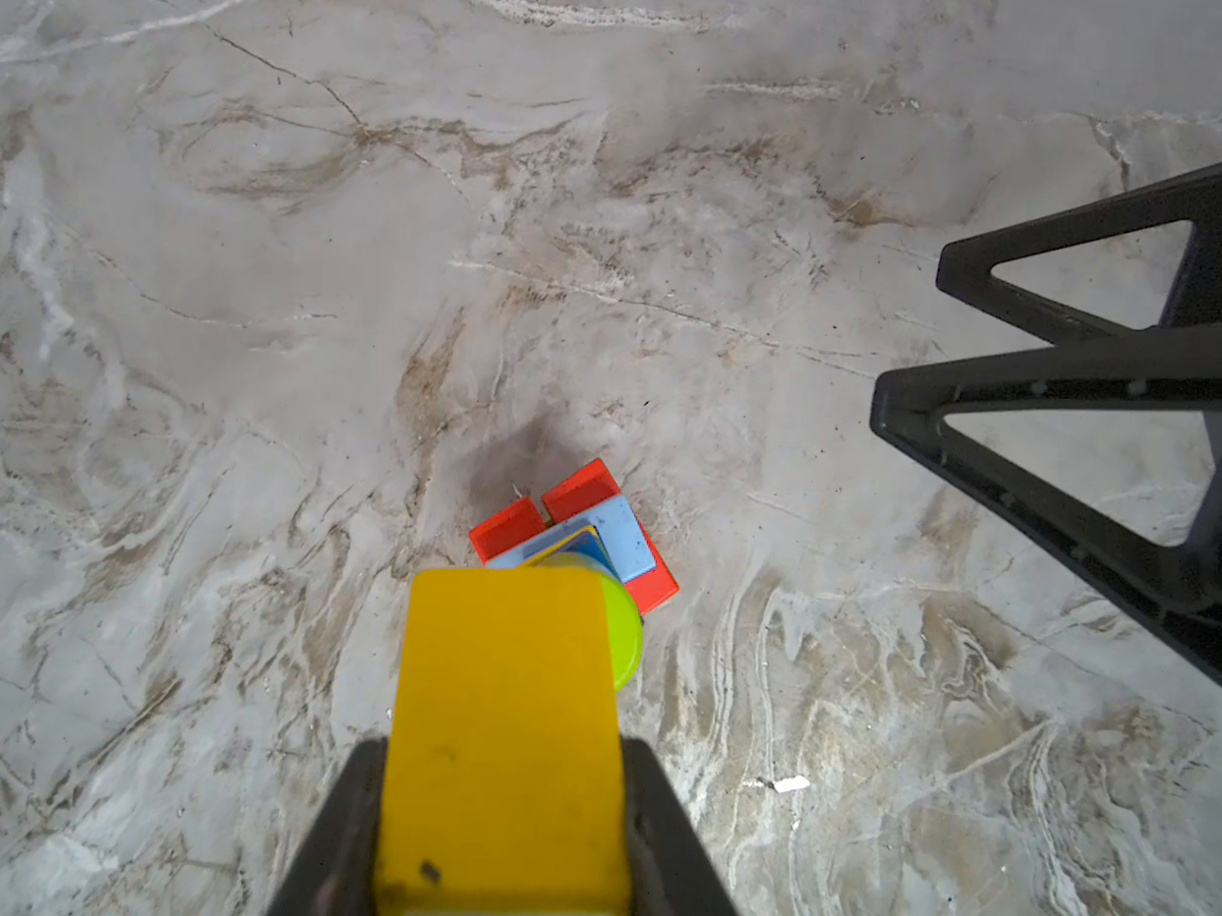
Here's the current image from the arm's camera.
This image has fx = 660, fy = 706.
The yellow block @ (499, 808) has a depth from the camera of eight centimetres.
The width across the yellow block @ (499, 808) works out to three centimetres.
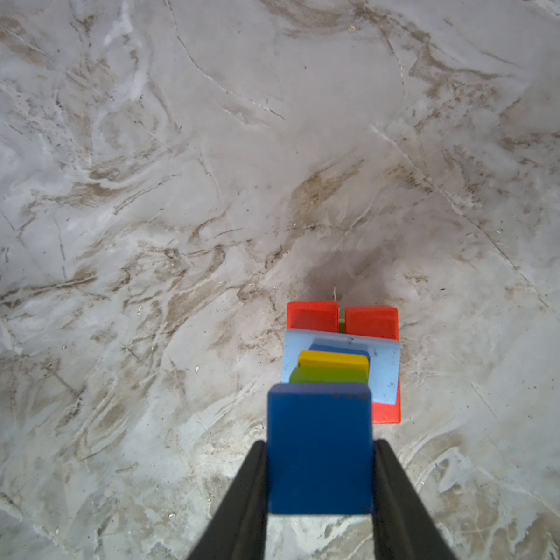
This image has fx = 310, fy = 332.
The blue block @ (319, 415) has a depth from the camera of nine centimetres.
The width across the blue block @ (319, 415) works out to three centimetres.
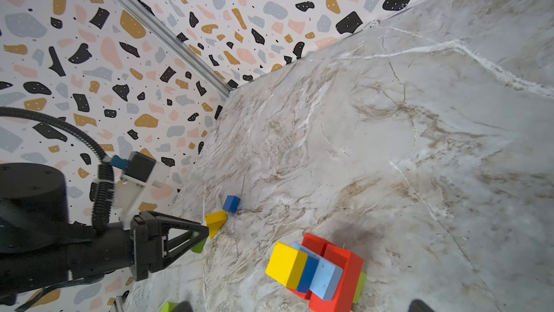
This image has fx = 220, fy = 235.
The yellow block @ (287, 262) has a depth from the camera of nineteen centimetres.
